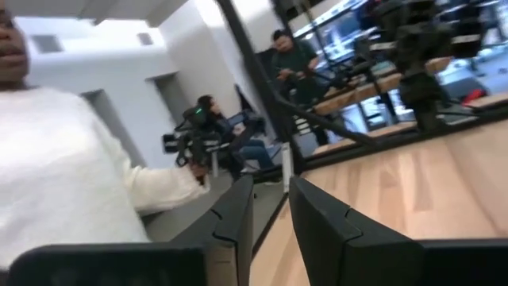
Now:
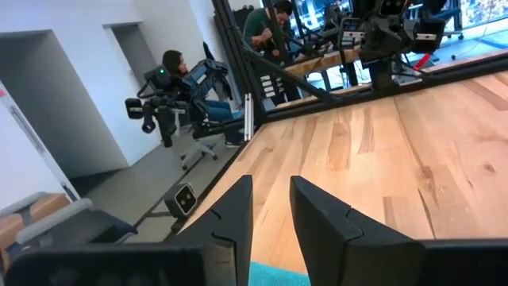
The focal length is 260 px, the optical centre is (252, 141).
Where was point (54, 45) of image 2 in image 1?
[104, 103]
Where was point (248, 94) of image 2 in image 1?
[286, 144]
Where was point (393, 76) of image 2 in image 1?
[439, 116]
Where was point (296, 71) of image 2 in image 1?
[330, 106]
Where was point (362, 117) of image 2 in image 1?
[411, 164]
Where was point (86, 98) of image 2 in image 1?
[131, 146]
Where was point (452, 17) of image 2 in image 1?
[492, 29]
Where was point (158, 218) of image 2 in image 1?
hidden
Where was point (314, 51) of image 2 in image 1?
[346, 84]
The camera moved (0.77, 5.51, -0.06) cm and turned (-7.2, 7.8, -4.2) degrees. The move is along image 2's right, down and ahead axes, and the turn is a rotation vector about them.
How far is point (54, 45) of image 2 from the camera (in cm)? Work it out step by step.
In image 1: (104, 103)
Lens distortion: small
With the camera's turn undone = (104, 103) rotated by (7.2, -7.8, 4.2) degrees = (52, 50)
Parallax in y = 50 − 45 = 5 px, too small to triangulate
Depth ≈ 331.0 cm
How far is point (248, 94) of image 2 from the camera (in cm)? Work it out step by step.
In image 1: (286, 144)
Lens distortion: small
With the camera's turn undone = (286, 144) rotated by (7.2, -7.8, 4.2) degrees = (251, 112)
Parallax in y = 112 − 94 = 18 px
Pixels from centre = 112 − 141 = -29 px
Depth = (focal length × move down − pixels from centre × move ahead) ÷ parallax = (260 × 5.51 − (-29) × (-0.06)) ÷ 18 = (1432.6 − 1.74) ÷ 18 = 1430.86 ÷ 18 = 79.5 cm
